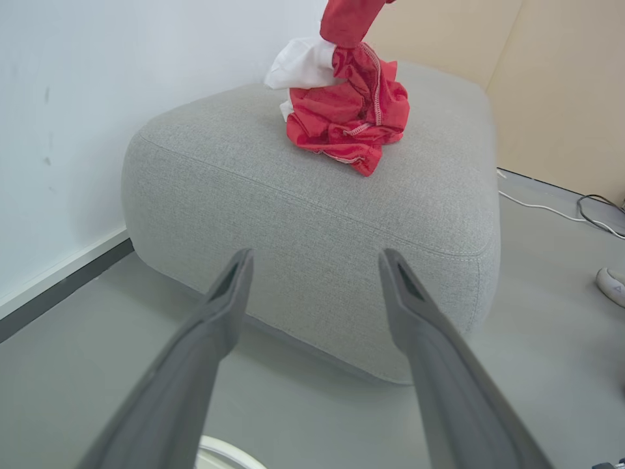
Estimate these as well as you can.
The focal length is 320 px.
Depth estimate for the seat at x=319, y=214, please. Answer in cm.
38.5 cm
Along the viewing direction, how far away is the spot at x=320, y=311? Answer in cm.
42.2 cm
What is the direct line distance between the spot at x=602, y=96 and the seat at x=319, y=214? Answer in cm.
142.8 cm
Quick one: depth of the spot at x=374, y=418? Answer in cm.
50.3 cm
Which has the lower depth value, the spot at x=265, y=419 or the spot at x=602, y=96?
the spot at x=265, y=419
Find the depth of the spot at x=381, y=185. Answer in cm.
39.7 cm
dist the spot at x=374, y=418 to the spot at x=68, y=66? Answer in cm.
72.3 cm
